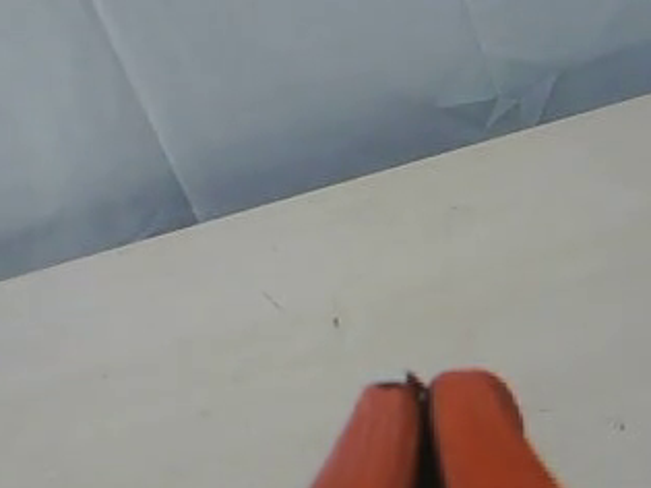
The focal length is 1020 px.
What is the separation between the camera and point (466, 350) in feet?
1.56

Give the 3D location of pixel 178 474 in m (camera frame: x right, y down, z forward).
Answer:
(-0.063, 0.099, 0.458)

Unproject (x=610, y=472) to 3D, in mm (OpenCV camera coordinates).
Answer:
(109, 87, 387)

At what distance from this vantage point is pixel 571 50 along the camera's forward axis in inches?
27.05

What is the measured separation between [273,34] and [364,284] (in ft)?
0.73

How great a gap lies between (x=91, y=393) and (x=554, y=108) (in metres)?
0.37

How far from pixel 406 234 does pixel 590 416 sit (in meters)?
0.20

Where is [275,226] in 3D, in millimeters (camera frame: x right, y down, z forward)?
(-31, -11, 640)

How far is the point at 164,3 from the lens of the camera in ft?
2.25

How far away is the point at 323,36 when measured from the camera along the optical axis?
2.267ft

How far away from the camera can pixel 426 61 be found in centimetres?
69.7

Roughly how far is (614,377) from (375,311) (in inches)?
5.45

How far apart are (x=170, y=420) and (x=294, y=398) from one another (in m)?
0.06

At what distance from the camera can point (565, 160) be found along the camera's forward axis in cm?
61.8

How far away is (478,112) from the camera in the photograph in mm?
714

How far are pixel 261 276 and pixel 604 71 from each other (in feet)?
0.94

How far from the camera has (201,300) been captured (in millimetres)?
585

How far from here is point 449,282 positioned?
1.740 ft
